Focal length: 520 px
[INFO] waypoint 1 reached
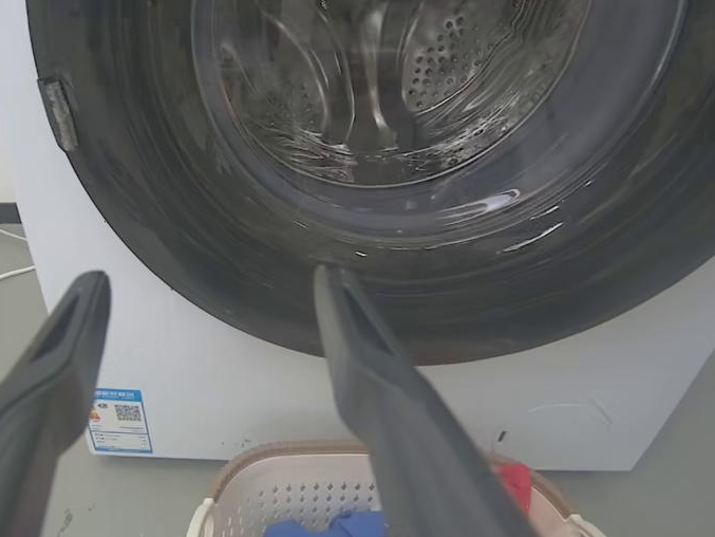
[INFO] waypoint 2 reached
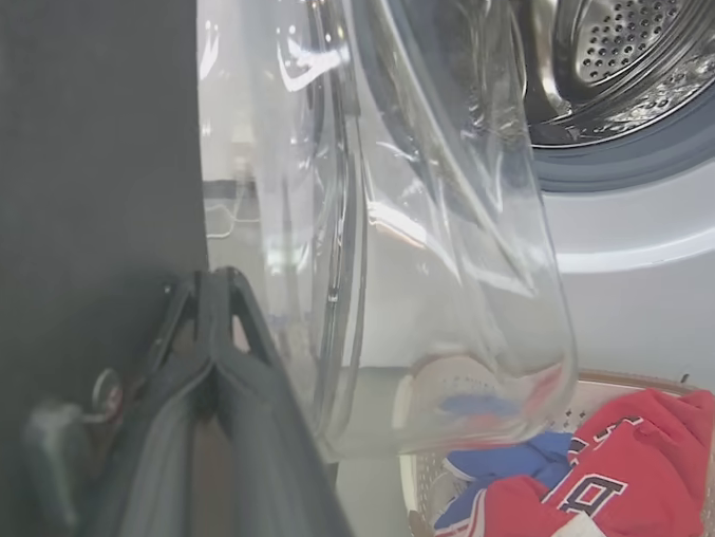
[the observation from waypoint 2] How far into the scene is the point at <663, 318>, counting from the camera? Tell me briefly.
About 596 mm.

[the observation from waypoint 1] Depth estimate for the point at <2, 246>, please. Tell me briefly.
908 mm, roughly.

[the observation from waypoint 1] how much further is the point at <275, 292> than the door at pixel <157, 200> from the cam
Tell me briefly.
Close to 56 mm.

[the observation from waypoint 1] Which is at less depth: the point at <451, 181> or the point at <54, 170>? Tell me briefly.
The point at <54, 170>.

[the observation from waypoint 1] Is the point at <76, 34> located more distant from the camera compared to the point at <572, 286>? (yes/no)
No

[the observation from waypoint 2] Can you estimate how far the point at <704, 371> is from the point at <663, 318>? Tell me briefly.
approx 94 mm

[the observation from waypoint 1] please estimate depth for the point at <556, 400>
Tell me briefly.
It's about 554 mm away.

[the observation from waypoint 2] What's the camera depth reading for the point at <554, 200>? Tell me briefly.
About 543 mm.

